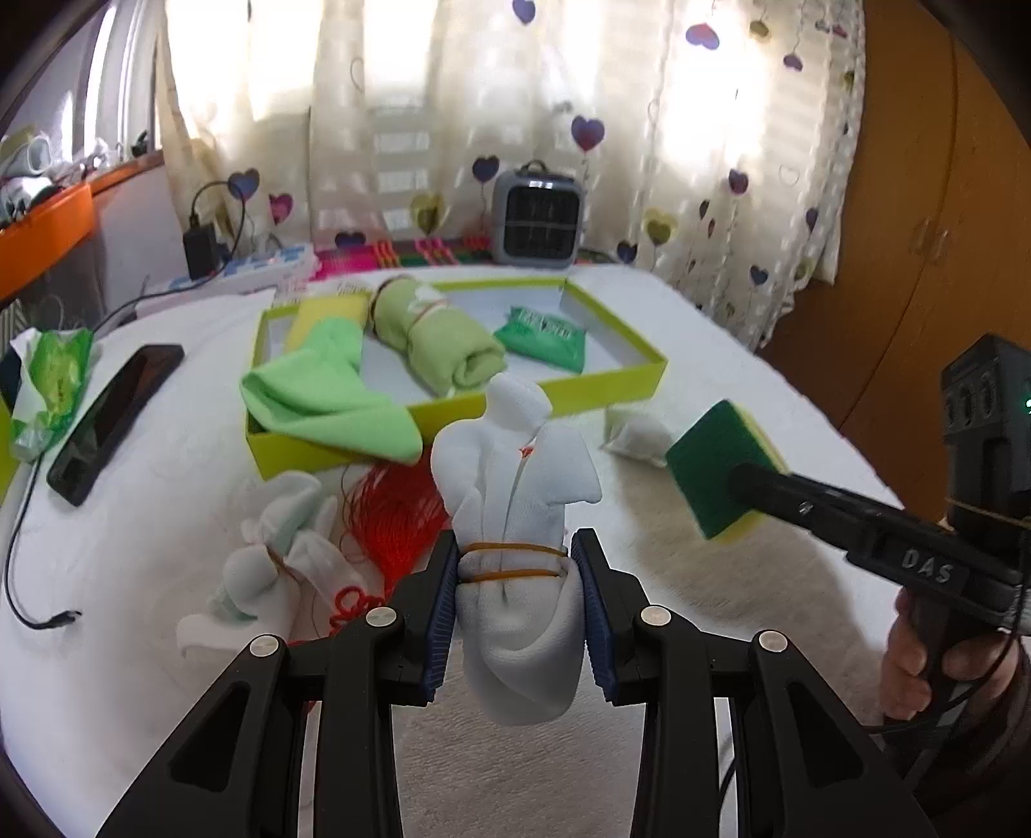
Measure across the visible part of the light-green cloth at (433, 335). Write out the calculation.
Real size ≈ 4.8 cm
Edges: (408, 361), (460, 309)
Apparent size = √((460 − 408)² + (361 − 309)²) = 74 px
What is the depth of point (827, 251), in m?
0.680
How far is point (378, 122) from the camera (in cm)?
38.5
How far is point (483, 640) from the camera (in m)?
0.096
